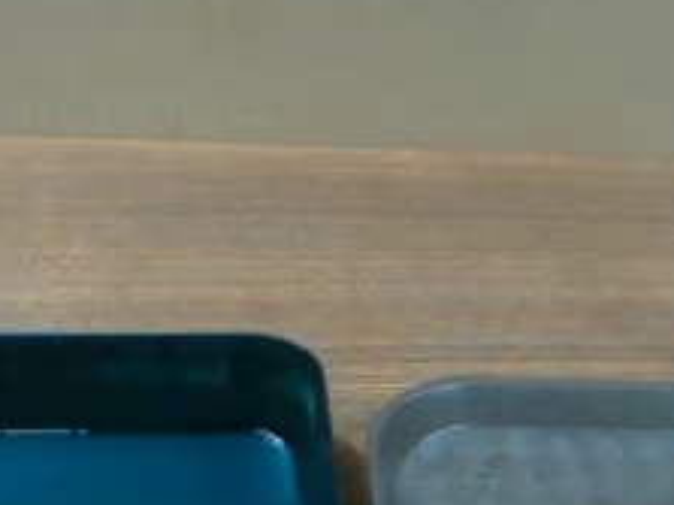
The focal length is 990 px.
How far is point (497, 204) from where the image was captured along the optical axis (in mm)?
566

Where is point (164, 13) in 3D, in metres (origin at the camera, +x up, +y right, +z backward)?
(0.140, -0.101, -0.576)

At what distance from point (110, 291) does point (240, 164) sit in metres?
0.160

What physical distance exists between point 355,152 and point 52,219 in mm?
196

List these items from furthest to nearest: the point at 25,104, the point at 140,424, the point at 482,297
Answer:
1. the point at 25,104
2. the point at 482,297
3. the point at 140,424

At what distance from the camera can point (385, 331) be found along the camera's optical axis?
444 mm

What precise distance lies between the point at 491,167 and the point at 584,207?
0.222 ft

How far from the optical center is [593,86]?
0.619 m

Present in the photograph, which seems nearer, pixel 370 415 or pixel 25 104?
pixel 370 415

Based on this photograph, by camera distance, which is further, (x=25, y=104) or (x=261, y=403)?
(x=25, y=104)

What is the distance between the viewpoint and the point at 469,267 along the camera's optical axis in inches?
19.66

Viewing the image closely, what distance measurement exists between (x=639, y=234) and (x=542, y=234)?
56 millimetres

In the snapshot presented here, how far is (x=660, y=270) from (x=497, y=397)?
0.555 feet

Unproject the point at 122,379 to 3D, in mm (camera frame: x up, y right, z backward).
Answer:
(-46, -78, -358)

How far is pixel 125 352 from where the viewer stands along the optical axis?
353 mm

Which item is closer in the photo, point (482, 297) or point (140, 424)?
point (140, 424)

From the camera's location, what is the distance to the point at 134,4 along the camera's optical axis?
0.573 meters

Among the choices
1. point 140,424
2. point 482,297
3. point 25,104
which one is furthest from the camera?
point 25,104

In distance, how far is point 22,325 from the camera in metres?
0.429

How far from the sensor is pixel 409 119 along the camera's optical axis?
0.622 metres

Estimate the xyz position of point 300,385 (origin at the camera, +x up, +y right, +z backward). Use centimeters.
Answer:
(-4.8, -1.3, -35.5)

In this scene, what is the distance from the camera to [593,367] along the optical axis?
17.00 inches

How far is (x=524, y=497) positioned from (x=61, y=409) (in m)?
0.171
